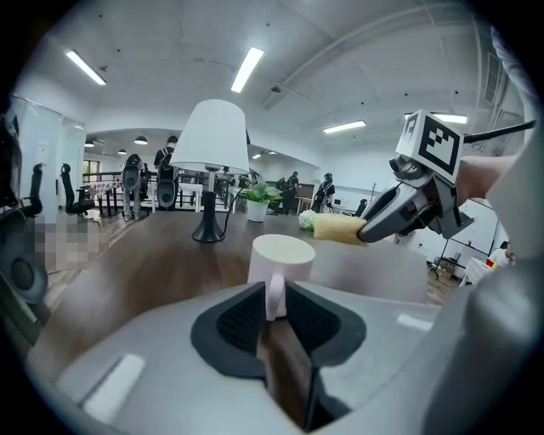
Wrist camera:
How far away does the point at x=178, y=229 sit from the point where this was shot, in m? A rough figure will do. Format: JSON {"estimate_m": 0.35}
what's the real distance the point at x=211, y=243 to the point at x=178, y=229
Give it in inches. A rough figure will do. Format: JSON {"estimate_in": 6}
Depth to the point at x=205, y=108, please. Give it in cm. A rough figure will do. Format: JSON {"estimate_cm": 22}
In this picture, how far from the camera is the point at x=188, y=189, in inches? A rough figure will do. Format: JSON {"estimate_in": 95}
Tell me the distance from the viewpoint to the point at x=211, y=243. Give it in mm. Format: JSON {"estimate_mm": 317}
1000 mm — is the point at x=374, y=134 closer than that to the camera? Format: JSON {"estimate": false}
